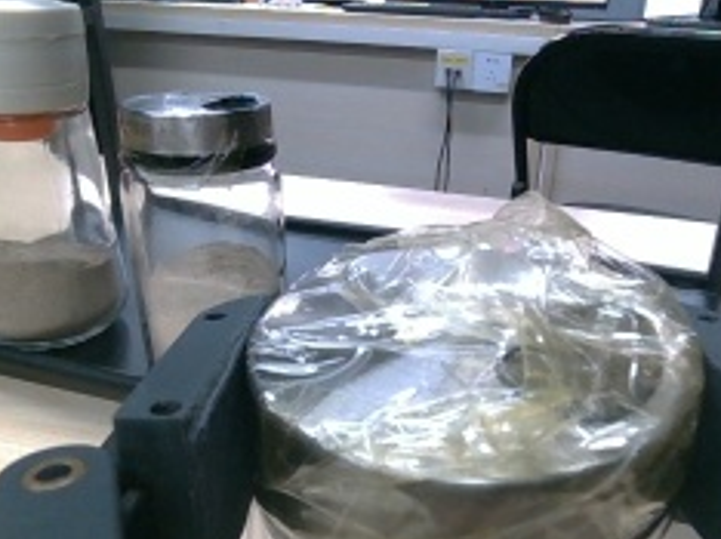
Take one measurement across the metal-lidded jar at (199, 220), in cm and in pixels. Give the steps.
Real span ≈ 6.1 cm
Endpoints: (128, 228), (282, 212)
Apparent span = √((282 − 128)² + (228 − 212)²) = 155 px
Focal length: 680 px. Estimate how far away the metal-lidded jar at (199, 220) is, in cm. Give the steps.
Depth = focal length × real span / apparent span = 680 × 6.1 / 155 = 26.8 cm
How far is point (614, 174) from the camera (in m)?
1.478
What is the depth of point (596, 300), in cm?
9.1
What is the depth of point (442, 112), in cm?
156.8
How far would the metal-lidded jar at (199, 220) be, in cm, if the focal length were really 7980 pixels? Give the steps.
Depth = focal length × real span / apparent span = 7980 × 6.1 / 155 = 314.1 cm
